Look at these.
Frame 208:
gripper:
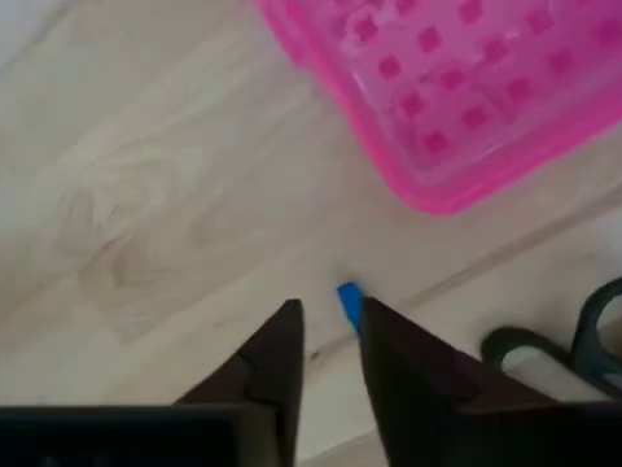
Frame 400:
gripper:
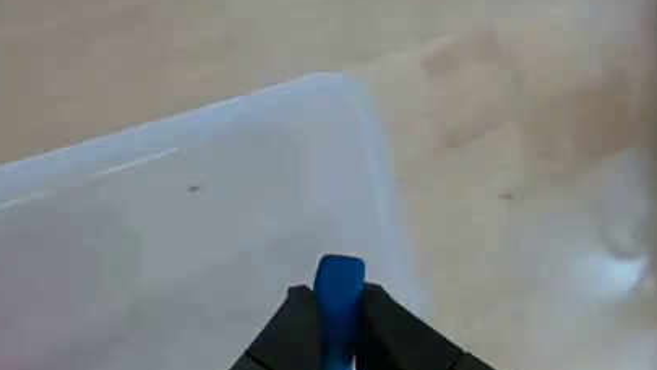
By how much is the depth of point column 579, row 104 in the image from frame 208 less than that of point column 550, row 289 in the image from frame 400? 10.7 centimetres.
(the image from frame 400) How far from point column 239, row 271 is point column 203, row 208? About 2.4 centimetres.
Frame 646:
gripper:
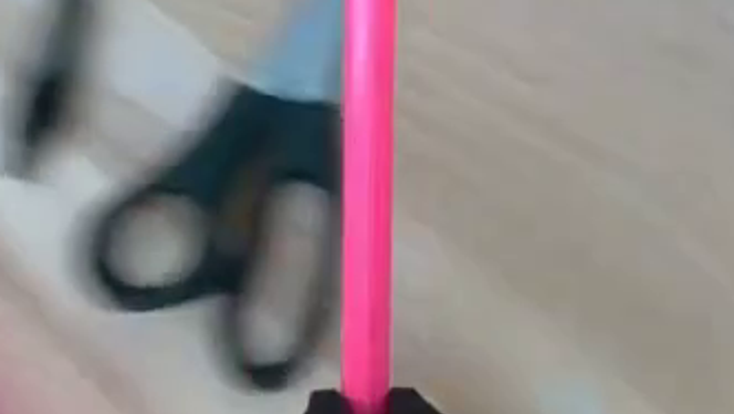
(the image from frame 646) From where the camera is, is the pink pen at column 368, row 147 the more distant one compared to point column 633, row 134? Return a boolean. False
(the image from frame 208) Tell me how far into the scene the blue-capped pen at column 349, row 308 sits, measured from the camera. About 18.9 centimetres.
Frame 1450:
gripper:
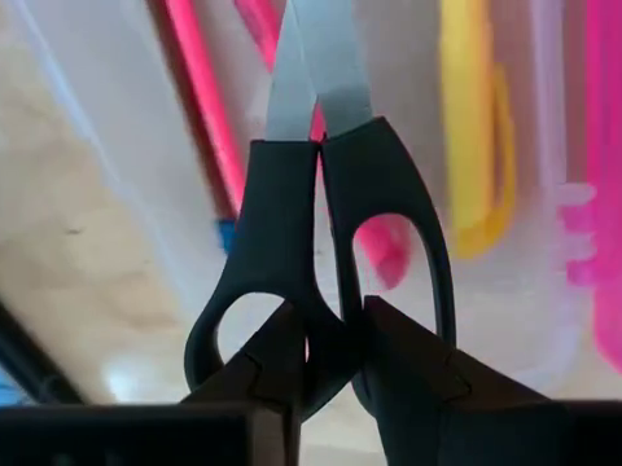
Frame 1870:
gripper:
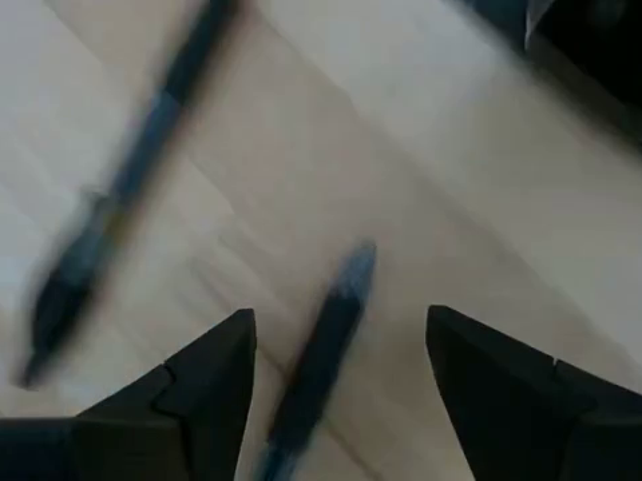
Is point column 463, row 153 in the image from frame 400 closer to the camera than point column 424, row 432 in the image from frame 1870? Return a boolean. False
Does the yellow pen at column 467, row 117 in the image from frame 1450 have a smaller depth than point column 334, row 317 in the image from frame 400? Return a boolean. False
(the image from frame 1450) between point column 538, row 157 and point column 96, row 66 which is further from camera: Point column 96, row 66.
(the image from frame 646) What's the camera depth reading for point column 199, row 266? About 19.4 centimetres.
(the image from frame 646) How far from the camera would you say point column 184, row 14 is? About 21.2 centimetres.
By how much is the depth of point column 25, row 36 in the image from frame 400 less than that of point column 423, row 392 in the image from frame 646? 6.7 centimetres.
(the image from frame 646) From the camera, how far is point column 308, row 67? About 20.5 centimetres.
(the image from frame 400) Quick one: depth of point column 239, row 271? About 16.2 centimetres.
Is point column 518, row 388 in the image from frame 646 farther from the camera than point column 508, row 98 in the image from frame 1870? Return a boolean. True
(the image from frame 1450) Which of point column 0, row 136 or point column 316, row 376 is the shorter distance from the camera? Point column 316, row 376.
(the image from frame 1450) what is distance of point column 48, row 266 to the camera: About 27.9 centimetres.
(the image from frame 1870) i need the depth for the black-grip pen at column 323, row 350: About 11.0 centimetres.
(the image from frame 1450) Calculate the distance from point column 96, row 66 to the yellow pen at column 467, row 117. About 13.9 centimetres.
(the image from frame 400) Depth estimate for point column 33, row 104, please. About 12.5 centimetres.
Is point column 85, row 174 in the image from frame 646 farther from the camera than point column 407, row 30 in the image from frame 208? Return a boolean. True
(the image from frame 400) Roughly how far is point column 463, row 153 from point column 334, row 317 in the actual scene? About 14.3 centimetres.
